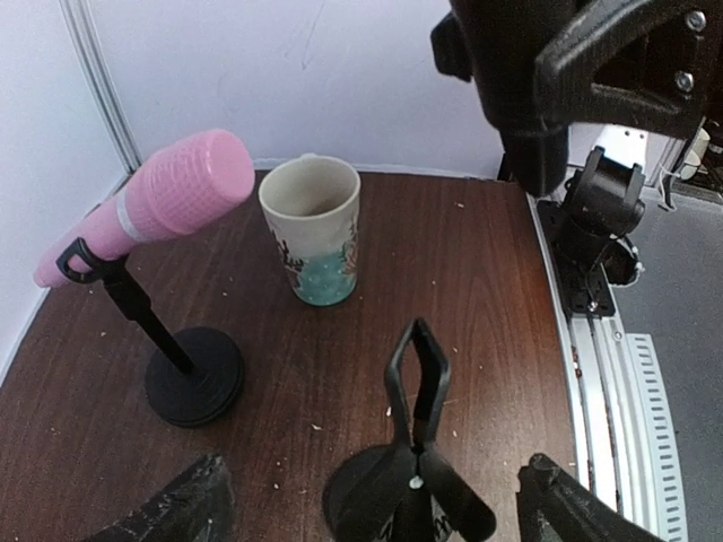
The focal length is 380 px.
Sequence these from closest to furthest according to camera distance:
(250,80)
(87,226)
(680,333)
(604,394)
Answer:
(87,226) → (604,394) → (680,333) → (250,80)

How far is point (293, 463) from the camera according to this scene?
1.015ft

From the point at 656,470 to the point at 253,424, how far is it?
40.8 cm

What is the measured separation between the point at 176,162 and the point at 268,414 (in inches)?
10.40

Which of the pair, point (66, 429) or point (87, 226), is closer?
point (87, 226)

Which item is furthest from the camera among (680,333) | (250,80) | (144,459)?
(250,80)

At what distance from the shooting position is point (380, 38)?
467 millimetres

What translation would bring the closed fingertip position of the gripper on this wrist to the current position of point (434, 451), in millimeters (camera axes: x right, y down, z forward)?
(18, -2, 12)

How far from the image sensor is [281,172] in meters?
0.351

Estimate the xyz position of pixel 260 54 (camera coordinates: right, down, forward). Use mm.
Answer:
(-170, -349, 495)

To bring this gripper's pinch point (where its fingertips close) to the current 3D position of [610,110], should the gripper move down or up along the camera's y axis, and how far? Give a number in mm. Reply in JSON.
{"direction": "up", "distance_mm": 98}

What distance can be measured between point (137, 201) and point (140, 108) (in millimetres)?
594

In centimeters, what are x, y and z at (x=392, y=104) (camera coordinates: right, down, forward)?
(3.3, -27.8, 54.9)

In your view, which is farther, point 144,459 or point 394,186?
point 394,186

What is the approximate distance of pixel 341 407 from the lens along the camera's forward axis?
13.54 inches

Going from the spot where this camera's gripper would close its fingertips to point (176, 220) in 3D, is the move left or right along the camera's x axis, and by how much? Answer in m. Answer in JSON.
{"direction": "left", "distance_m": 0.089}

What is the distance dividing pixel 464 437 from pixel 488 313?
0.144 metres

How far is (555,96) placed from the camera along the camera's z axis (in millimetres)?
72

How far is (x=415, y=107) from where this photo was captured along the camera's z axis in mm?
549

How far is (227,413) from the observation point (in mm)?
338

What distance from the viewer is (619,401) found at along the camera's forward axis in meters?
0.329

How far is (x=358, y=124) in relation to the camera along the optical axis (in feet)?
1.911

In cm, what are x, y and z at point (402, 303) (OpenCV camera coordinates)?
(3.4, 2.3, 41.7)

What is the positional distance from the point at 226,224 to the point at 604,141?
1.605 ft

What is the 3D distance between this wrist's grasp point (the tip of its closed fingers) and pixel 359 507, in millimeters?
17

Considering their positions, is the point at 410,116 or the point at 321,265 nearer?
the point at 321,265

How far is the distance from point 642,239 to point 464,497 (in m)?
0.546
